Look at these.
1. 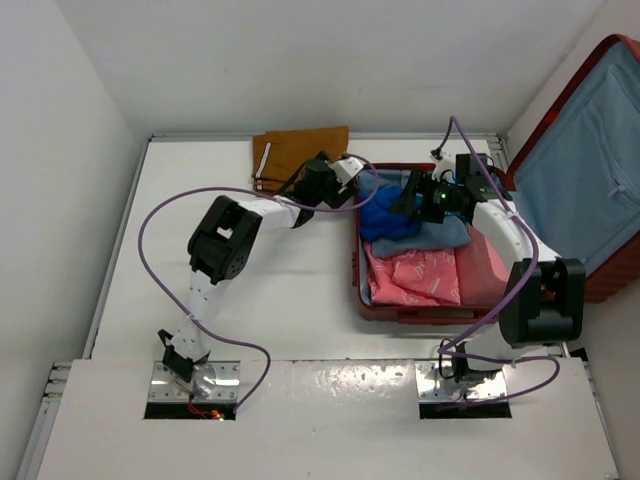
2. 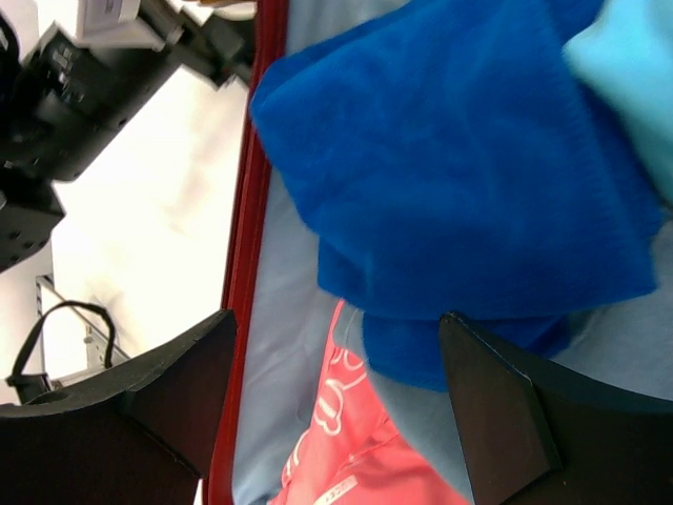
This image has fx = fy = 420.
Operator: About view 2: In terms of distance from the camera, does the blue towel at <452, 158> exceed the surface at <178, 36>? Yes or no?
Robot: no
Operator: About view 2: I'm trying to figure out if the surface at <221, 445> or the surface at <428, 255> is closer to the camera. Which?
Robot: the surface at <428, 255>
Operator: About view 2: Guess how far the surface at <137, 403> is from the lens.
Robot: roughly 7.7 centimetres
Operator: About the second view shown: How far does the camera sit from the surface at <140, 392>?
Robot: roughly 7.9 centimetres
